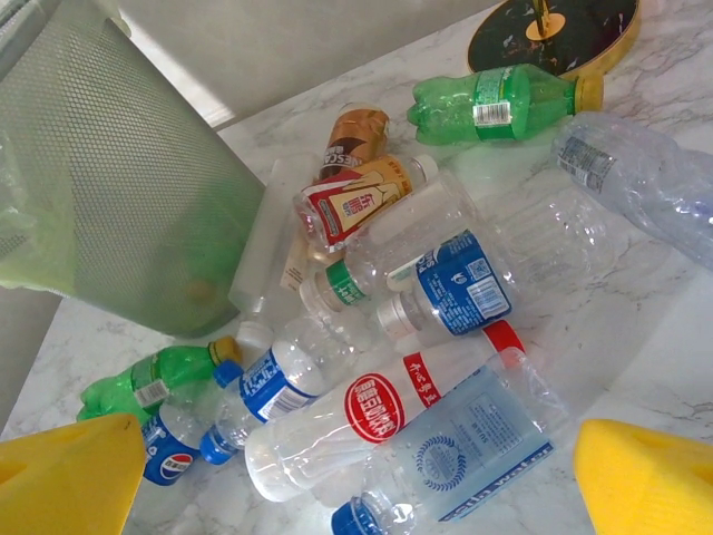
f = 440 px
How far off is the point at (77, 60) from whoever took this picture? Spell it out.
thirty centimetres
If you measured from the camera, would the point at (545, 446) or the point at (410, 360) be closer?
the point at (545, 446)
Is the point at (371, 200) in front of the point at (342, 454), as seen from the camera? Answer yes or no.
no
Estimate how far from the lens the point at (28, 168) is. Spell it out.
twenty-eight centimetres
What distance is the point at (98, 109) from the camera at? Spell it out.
thirty-one centimetres
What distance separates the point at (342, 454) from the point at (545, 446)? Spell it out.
thirteen centimetres
